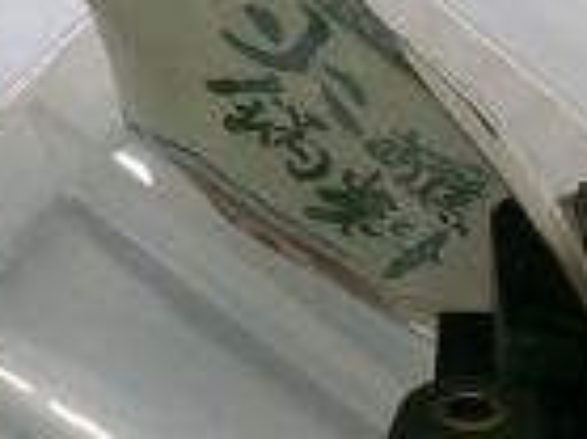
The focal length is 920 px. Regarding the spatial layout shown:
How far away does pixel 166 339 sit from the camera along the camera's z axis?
26.0cm

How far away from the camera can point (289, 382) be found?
0.260 metres

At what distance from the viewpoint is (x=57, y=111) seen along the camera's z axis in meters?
0.267

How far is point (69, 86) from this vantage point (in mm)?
268

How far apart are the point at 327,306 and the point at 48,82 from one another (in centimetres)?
9.7

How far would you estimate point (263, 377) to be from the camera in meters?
0.260

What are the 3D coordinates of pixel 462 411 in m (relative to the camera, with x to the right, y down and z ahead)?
(0.013, 0.015, 0.072)

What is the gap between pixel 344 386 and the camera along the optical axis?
0.260m

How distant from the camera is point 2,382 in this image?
0.835 ft

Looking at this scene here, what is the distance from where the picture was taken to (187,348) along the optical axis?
26.0 centimetres

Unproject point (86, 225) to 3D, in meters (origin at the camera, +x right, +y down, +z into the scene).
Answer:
(-0.054, 0.002, 0.264)

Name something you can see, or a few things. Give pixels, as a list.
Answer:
- pouch (272, 94)
